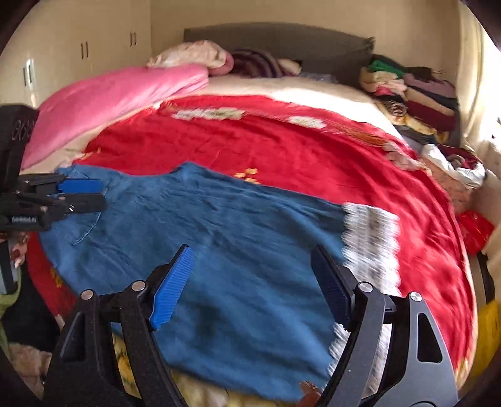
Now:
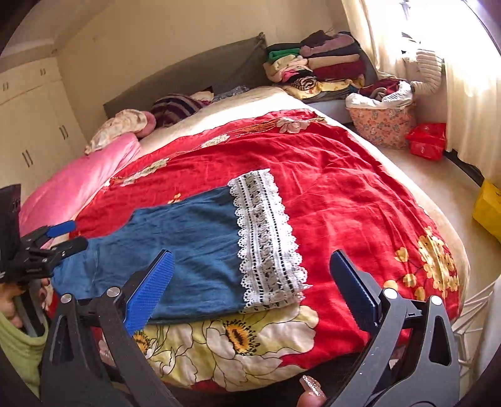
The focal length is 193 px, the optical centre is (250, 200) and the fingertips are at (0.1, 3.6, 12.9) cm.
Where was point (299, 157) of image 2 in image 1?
[408, 208]
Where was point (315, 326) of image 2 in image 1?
out of view
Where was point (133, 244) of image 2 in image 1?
[167, 219]
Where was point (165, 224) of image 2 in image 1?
[230, 215]
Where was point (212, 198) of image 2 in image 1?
[315, 212]
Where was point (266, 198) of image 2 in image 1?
[388, 256]
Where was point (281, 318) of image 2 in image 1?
out of view
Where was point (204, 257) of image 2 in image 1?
[285, 307]
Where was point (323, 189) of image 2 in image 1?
[427, 270]
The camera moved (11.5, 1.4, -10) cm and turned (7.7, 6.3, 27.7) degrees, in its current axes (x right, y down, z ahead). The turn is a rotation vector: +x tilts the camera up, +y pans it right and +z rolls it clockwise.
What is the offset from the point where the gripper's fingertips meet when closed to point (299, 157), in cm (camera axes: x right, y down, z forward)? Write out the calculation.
Same point in image 1: (408, 208)
Lens distortion: too large to triangulate
Depth: about 35.2 cm
Right of the camera: about 9.2 cm
Down from the camera: about -8.0 cm
From the fingertips = (right, down, depth) - fingertips = (9.2, -8.0, 35.2) - (0.1, 3.6, 12.9) = (9.1, -11.6, 22.3) cm
Between the fingers? no
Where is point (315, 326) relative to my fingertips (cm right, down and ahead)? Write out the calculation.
Same point in image 1: out of view, so can't triangulate
Depth: about 13.7 cm
Right of the camera: about 5.8 cm
Down from the camera: about 11.2 cm
From the fingertips = (right, down, depth) - fingertips = (5.8, 11.2, 13.7) - (0.1, 3.6, 12.9) = (5.7, 7.6, 0.8) cm
Between the fingers? no
